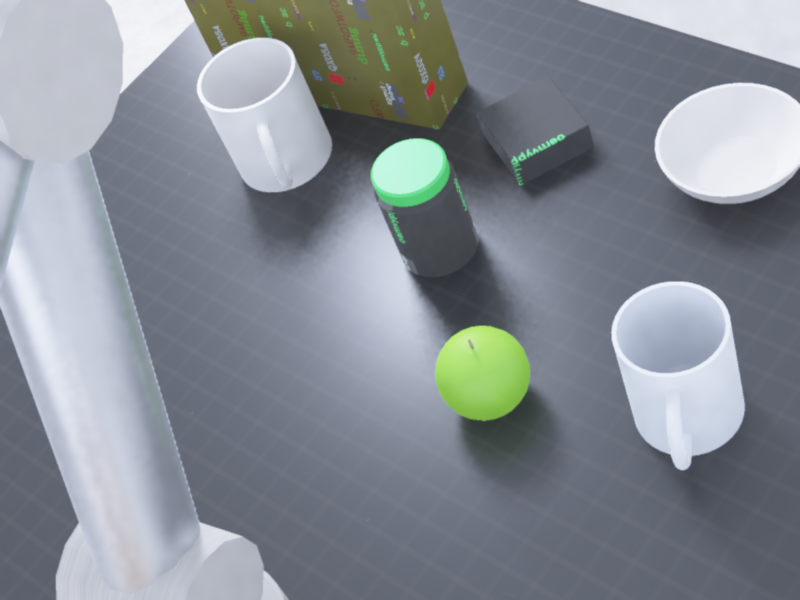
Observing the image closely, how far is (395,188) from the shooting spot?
45.40 inches

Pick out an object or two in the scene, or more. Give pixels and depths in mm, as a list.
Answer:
- mug (269, 128): 1282 mm
- jar (424, 208): 1157 mm

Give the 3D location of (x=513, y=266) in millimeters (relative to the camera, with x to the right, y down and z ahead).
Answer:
(94, -28, 1212)

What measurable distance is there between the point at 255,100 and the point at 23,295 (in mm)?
600

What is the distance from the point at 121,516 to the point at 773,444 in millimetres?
462

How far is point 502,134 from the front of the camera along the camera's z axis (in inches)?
49.92

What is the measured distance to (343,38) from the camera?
50.81 inches

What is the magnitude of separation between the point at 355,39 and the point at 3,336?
0.415 m

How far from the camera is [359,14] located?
1252 millimetres

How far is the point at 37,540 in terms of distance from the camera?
3.857ft

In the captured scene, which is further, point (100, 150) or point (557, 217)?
point (100, 150)

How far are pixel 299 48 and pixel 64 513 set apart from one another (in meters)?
0.464

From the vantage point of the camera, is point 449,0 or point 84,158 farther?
point 449,0

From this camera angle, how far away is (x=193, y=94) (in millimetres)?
1460

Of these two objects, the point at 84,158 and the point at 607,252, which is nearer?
the point at 84,158

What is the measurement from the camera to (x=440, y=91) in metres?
1.319

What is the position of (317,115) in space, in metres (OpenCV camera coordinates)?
(-0.075, -0.167, 1.328)

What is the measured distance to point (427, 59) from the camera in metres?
1.286
